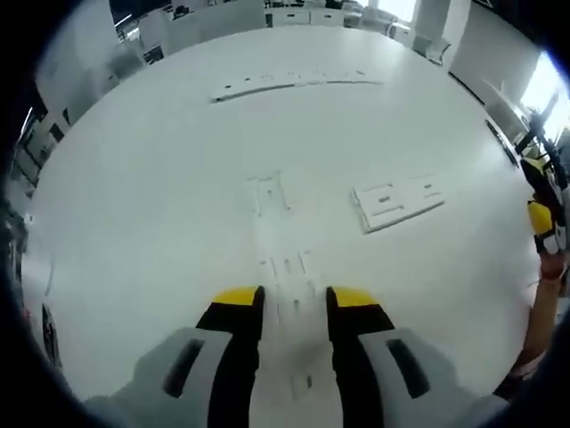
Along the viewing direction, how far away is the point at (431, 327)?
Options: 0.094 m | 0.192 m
0.094 m
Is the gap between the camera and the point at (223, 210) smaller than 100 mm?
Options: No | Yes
No
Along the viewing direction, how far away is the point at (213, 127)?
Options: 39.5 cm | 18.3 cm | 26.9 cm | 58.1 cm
18.3 cm
